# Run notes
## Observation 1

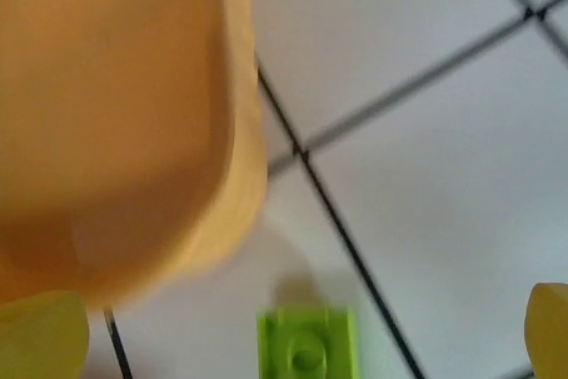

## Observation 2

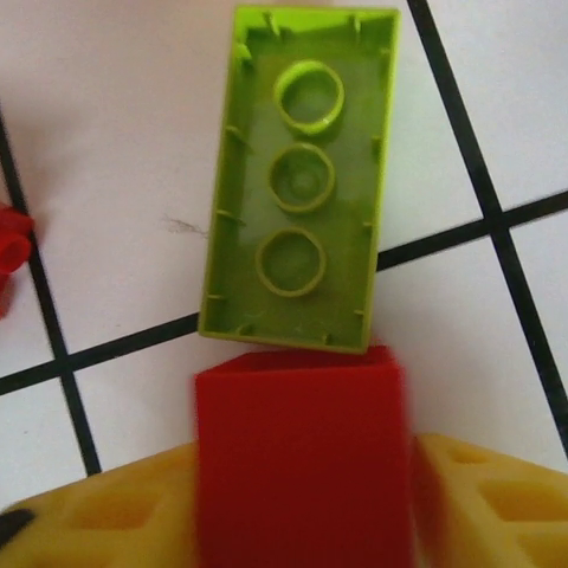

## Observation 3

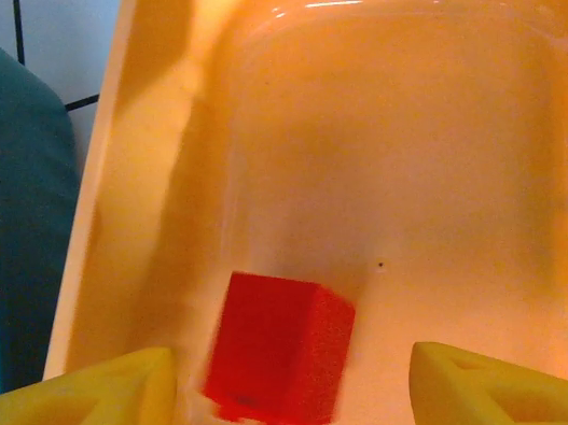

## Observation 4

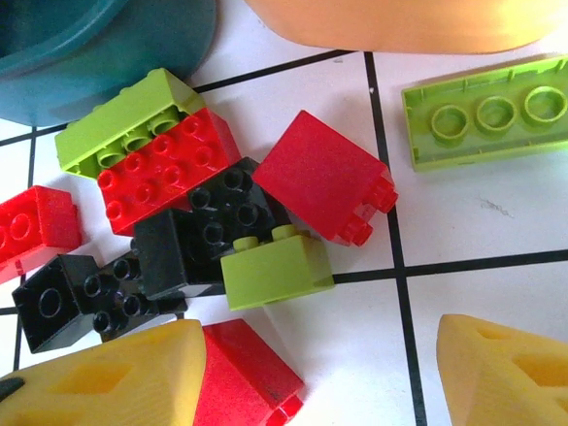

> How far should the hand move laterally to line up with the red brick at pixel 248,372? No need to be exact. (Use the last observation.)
0.02 m to the left
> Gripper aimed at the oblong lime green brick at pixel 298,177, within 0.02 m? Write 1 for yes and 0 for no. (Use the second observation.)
0
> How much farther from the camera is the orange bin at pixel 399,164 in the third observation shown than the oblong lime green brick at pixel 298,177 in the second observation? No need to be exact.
0.07 m
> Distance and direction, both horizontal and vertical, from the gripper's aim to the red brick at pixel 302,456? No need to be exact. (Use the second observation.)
0.00 m to the left; 0.02 m up
